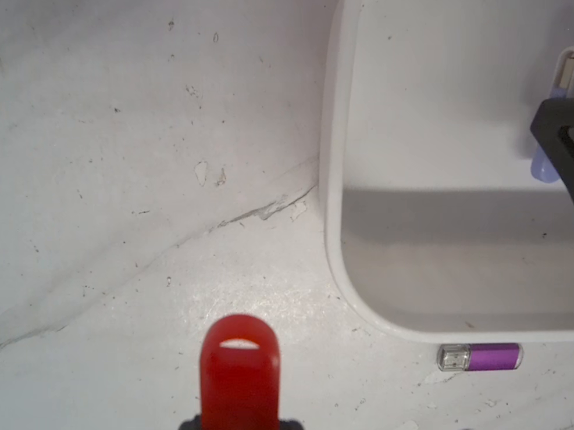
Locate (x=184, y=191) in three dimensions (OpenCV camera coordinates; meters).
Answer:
(-0.055, -0.012, 0.203)

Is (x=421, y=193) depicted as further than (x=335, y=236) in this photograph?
Yes

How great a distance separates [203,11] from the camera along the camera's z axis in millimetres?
181

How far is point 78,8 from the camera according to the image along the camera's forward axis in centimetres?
17.3

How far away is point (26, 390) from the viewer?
22.3 cm

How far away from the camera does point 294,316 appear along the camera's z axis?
234 millimetres

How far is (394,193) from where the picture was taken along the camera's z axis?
21.8 centimetres

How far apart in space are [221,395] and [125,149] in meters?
0.149

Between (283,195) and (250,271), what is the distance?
45mm

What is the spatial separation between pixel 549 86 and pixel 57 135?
0.248m

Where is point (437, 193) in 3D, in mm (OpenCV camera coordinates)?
(80, -11, 222)

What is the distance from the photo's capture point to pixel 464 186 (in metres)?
0.223

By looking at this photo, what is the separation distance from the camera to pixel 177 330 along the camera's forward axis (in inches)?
8.89

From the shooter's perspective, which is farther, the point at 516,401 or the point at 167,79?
the point at 516,401

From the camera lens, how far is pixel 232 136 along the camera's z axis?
0.199 m

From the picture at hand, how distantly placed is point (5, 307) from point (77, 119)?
11.1cm

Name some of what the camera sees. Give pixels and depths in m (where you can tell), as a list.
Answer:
- red-orange flash drive (239, 380)
- purple drive (484, 357): 0.254 m

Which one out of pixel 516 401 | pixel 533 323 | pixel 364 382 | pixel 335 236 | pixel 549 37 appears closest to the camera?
pixel 335 236
